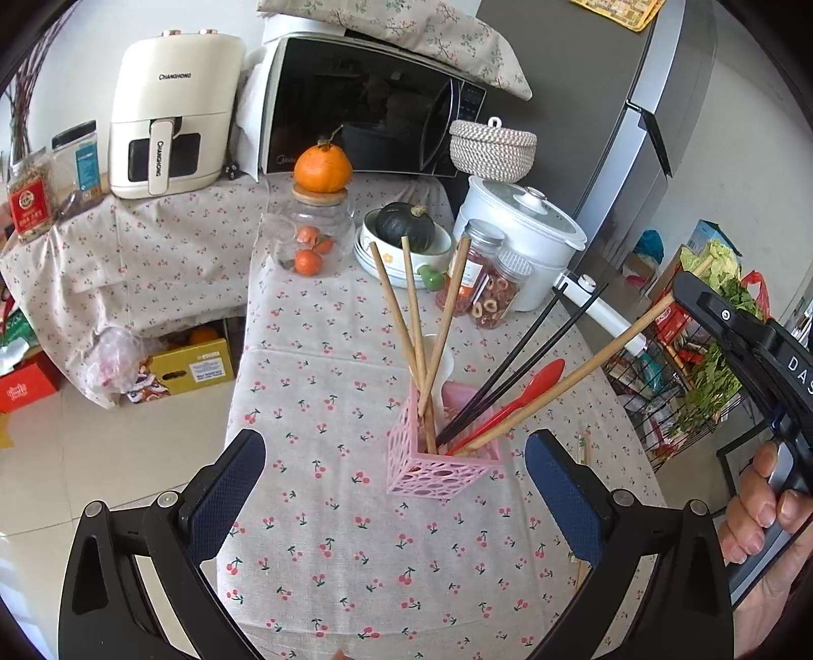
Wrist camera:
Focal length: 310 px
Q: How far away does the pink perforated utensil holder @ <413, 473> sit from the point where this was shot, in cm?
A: 23.6 centimetres
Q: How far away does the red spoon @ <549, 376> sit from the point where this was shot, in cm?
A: 21.0 centimetres
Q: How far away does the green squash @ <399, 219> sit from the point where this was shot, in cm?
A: 45.7 centimetres
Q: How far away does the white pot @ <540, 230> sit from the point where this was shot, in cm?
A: 40.7 centimetres
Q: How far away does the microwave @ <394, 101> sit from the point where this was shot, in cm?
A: 44.9 centimetres
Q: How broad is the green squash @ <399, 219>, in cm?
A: 9.6 centimetres
